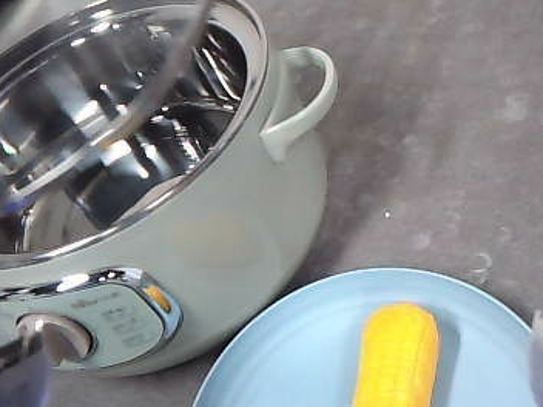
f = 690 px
Prompt: Which is at less depth: pixel (333, 85) or pixel (536, 359)?
Response: pixel (536, 359)

Prompt: Distance, pixel (377, 327) to pixel (134, 88), in meters? Leave out the unit.
Response: 0.258

Prompt: How far from the camera would you say pixel (370, 176) is, in meters? Leave out the unit.
Response: 0.495

Prompt: pixel (232, 395) or pixel (134, 88) nearer to camera
Response: pixel (232, 395)

Prompt: Please give distance of pixel (370, 176) from pixel (232, 395). [meters] Leave out the unit.
Response: 0.187

